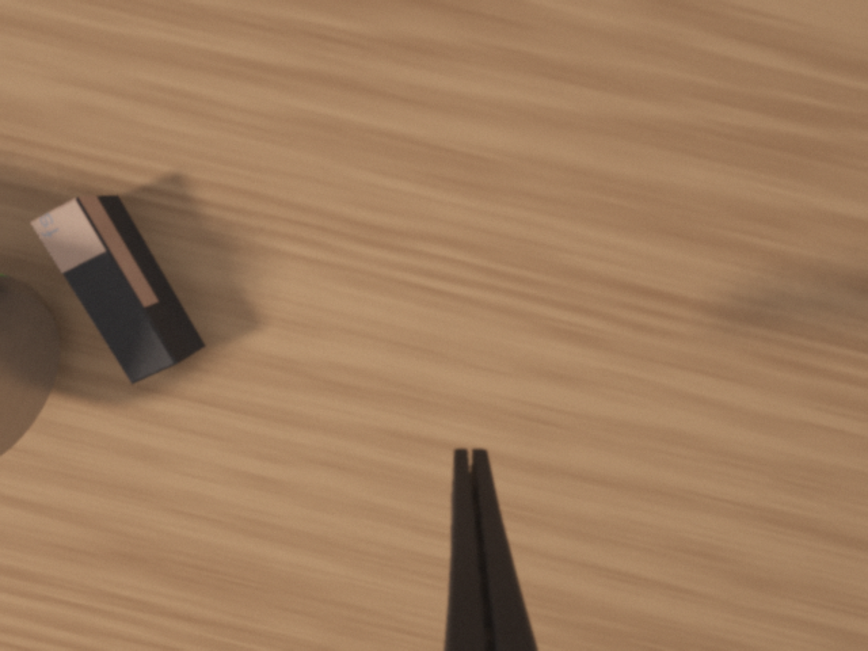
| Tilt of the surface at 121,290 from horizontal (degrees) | 1 |
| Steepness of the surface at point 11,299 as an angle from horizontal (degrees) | 89 |
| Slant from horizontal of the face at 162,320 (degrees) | 89 |
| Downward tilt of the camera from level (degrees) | 74 |
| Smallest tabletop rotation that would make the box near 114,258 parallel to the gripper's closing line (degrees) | 64 |
